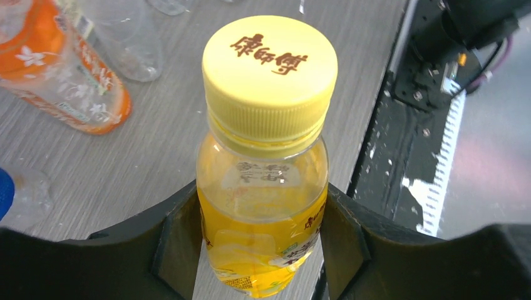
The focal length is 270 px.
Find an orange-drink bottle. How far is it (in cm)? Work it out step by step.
Pixel: (56, 73)
Endpoints: (19, 96), (84, 41)
Apparent size = sqrt((84 - 19)^2 + (96 - 41)^2) = 85 px
Physical size ≈ 6.4 cm
Depth = focal length * physical size / apparent size = 270 * 6.4 / 85 = 20.3 cm
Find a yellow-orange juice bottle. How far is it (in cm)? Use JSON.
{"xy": [270, 59], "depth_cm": 5.6}
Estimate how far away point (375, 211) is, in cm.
35.3
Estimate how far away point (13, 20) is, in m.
0.151
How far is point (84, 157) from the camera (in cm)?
30.7
